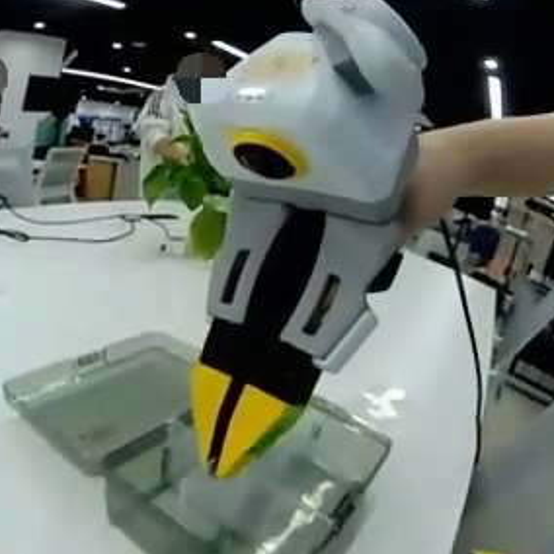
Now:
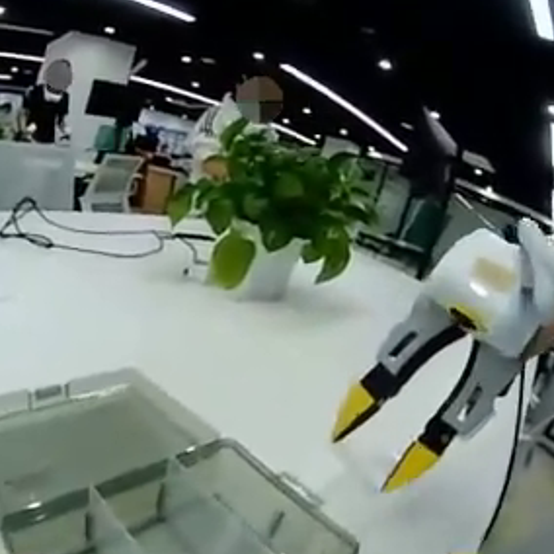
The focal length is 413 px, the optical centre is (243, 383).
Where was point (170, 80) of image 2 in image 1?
[102, 69]
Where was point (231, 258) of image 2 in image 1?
[207, 230]
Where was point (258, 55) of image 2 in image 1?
[190, 34]
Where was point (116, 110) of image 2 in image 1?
[52, 103]
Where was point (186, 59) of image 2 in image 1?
[117, 45]
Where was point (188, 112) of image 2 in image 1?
[120, 98]
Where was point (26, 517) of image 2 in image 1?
[115, 459]
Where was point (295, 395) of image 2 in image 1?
hidden
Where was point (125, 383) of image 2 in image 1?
[153, 344]
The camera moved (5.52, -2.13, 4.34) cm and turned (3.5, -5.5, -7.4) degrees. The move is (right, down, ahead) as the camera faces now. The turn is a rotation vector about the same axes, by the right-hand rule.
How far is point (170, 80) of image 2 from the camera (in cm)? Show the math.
Same point in image 1: (102, 69)
Lens distortion: too large to triangulate
Depth by eye ≈ 452.4 cm
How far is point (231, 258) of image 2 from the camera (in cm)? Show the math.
Same point in image 1: (207, 230)
Lens distortion: too large to triangulate
Depth by eye ≈ 63.9 cm
